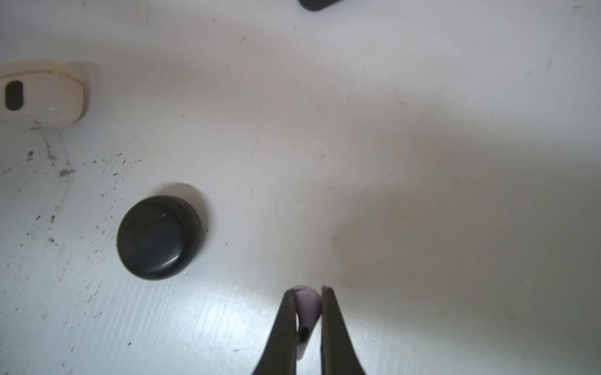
[INFO] the lilac earbud at column 308, row 306 or pixel column 213, row 132 in front: lilac earbud at column 308, row 306
[INFO] distance the table at column 422, row 162 to the lilac earbud at column 308, row 306 (cm): 12.0
[INFO] spatial distance pixel column 189, row 128 to pixel column 427, row 278 (cm): 19.3
[INFO] pixel column 472, row 143 observed depth (cm): 15.1
[INFO] distance from pixel column 472, row 143 to pixel column 213, row 132 (cm): 18.7
